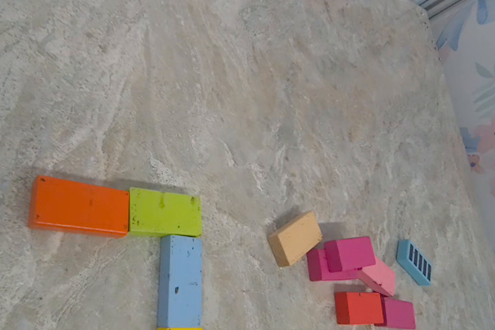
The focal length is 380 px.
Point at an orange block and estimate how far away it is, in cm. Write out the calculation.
Pixel: (75, 208)
Opposite edges: (30, 201), (128, 212)
Size in pixels = sqrt((128 - 30)^2 + (212 - 201)^2) = 99 px
True size: about 6.2 cm
Distance from the camera = focal length * true size / size in pixels = 380 * 6.2 / 99 = 23.8 cm
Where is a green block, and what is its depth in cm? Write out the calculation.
Pixel: (161, 212)
Opposite edges: (165, 193), (165, 235)
Size in pixels = 235 - 193 = 42 px
True size: about 2.9 cm
Distance from the camera = focal length * true size / size in pixels = 380 * 2.9 / 42 = 26.2 cm
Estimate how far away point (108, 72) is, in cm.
29.7
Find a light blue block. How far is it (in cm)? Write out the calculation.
Pixel: (181, 250)
Opposite edges: (159, 281), (202, 281)
Size in pixels = 202 - 159 = 43 px
True size: about 3.2 cm
Distance from the camera = focal length * true size / size in pixels = 380 * 3.2 / 43 = 28.3 cm
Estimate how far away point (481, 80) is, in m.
0.76
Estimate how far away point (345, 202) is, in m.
0.44
